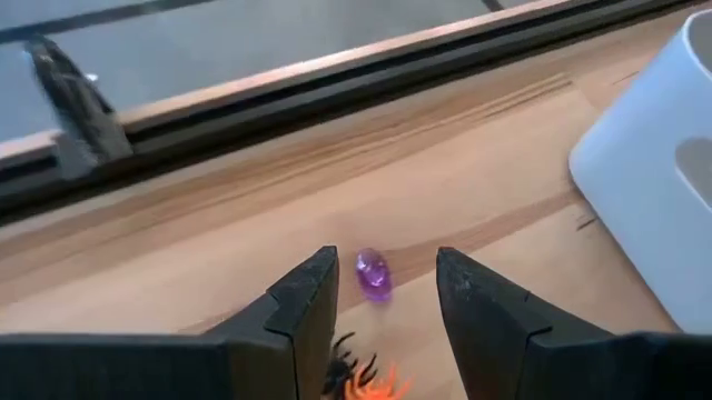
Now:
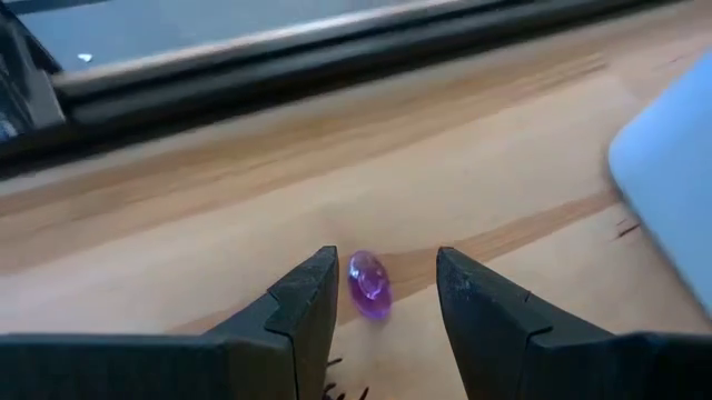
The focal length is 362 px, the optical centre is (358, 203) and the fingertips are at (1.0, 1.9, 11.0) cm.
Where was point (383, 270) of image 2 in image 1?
[384, 262]
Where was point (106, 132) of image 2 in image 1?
[159, 159]
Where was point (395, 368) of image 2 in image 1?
[398, 340]
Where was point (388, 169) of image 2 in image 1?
[386, 180]
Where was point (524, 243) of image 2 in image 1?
[501, 237]
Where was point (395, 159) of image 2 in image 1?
[391, 171]
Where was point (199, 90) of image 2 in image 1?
[229, 123]
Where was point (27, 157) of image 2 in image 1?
[95, 183]
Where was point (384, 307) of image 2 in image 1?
[386, 292]
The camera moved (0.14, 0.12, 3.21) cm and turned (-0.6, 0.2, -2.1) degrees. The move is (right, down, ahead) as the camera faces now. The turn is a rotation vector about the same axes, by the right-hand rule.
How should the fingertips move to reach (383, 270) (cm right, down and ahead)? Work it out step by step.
Same point in image 1: (384, 262)
Lens distortion: small
With the camera's turn undone = (384, 262) rotated by (0.6, -0.2, 2.1) degrees = (381, 259)
Parallax in y = 259 - 270 = -11 px
Pixels from centre = 259 - 203 = 56 px
Depth = (focal length * move down - pixels from centre * move ahead) / parallax = (362 * 0.12 - 56 * 3.21) / (-11) = (43.44 - 179.76) / (-11) = -136.32 / (-11) = 12.4 cm
Right of the camera = (x - centre x) * depth / focal length = (383 - 358) * 12.4 / 362 = 0.9 cm
Down from the camera = (y - centre y) * depth / focal length = (270 - 203) * 12.4 / 362 = 2.3 cm
Offset = (right, down, depth) - fingertips = (0.9, 2.3, 12.4) - (1.0, 1.9, 11.0) = (-0.1, 0.4, 1.4) cm
Between the fingers? maybe
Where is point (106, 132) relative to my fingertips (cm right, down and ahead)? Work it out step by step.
Same point in image 1: (159, 159)
Lens distortion: small
With the camera's turn undone = (159, 159) rotated by (0.6, -0.2, 2.1) degrees = (159, 148)
Parallax in x = 159 - 106 = 53 px
Pixels from centre = 159 - 358 = -199 px
Depth = (focal length * move right - pixels from centre * move ahead) / parallax = (362 * 0.14 - (-199) * 3.21) / 53 = (50.68 - (-638.79)) / 53 = 689.47 / 53 = 13.0 cm
Right of the camera ≈ -9.2 cm
Down from the camera ≈ -2.6 cm
Offset = (right, down, depth) - fingertips = (-9.2, -2.6, 13.0) - (1.0, 1.9, 11.0) = (-10.2, -4.5, 2.0) cm
Between the fingers? no
